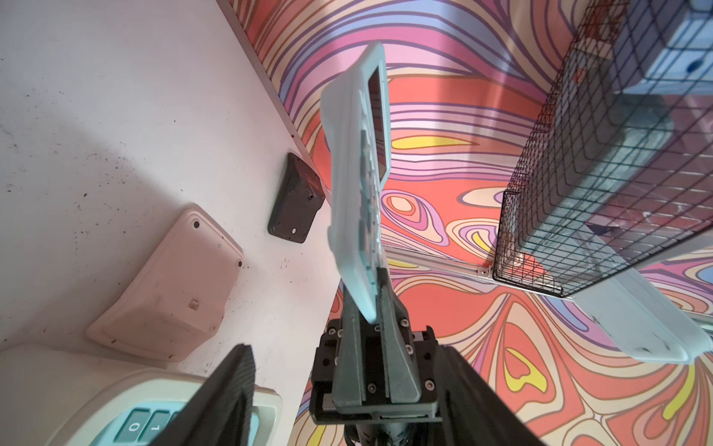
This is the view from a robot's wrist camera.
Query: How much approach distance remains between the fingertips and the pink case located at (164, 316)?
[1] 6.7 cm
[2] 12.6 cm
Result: 2
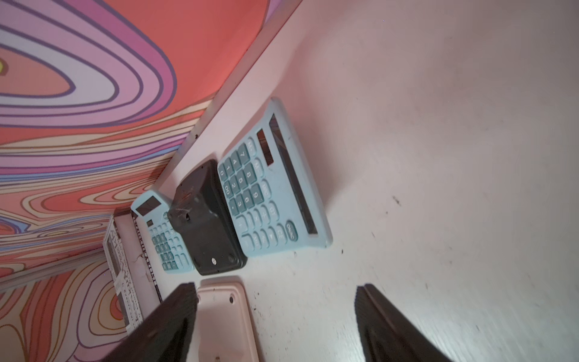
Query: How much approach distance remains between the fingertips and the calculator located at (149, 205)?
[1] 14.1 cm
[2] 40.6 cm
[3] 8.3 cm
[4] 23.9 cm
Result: 4
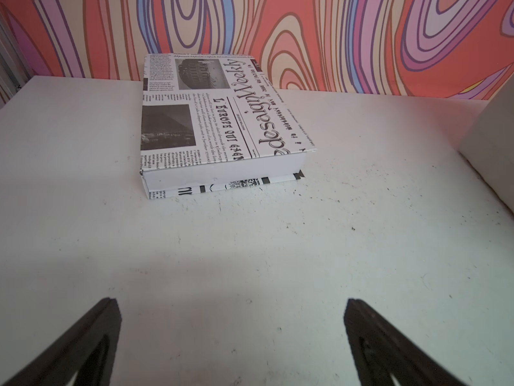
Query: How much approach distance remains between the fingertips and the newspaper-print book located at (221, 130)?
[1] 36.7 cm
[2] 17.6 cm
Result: 2
